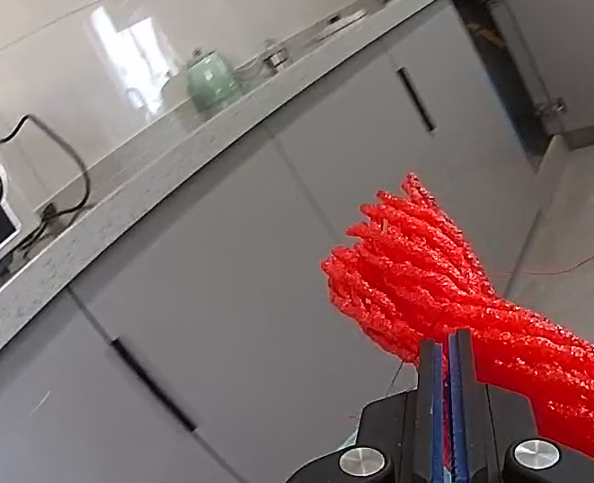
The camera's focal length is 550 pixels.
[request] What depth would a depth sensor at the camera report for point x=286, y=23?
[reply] 175 cm
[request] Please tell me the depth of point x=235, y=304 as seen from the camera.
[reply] 77 cm
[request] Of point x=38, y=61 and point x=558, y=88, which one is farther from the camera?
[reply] point x=558, y=88
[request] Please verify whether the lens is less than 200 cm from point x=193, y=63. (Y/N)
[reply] Y
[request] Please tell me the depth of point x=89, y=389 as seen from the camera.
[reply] 60 cm
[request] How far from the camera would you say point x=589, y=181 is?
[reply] 161 cm
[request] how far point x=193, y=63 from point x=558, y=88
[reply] 123 cm
